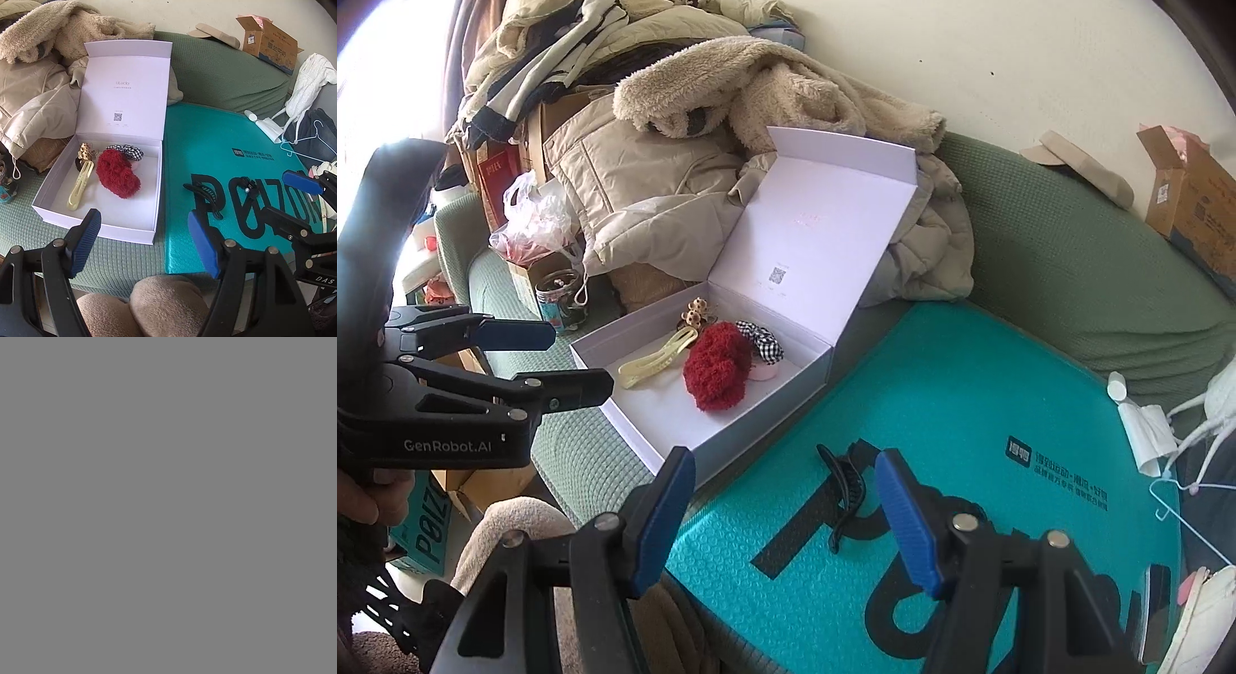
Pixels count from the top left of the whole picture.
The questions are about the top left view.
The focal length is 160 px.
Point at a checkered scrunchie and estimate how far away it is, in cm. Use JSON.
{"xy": [128, 151], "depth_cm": 34.2}
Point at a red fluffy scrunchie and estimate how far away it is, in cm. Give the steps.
Location: (118, 176)
Edges: (100, 182), (131, 166)
Size in pixels = √((131 − 100)² + (182 − 166)²) = 35 px
Actual size ≈ 6.7 cm
Distance = focal length × actual size ÷ size in pixels = 160 × 6.7 ÷ 35 = 30.6 cm
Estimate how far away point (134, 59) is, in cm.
34.6
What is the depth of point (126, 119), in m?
0.36
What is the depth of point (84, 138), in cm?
38.4
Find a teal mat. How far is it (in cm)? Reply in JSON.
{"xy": [212, 134], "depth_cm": 49.5}
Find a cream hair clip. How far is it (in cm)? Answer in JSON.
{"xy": [79, 187], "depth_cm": 31.0}
